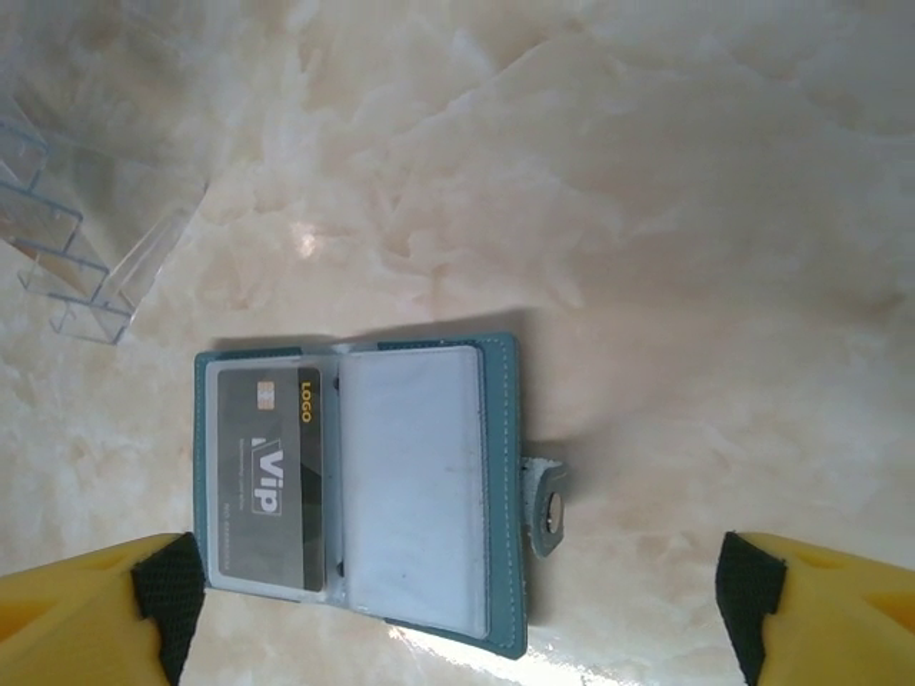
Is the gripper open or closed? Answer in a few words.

It is open.

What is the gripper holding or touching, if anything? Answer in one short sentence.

The gripper isn't holding anything.

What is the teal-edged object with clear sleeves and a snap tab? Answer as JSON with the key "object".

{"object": "card holder"}

Could a parallel gripper set to 9 in close around the card holder at pixel (501, 492)? Write 1 for yes and 0 for no.

1

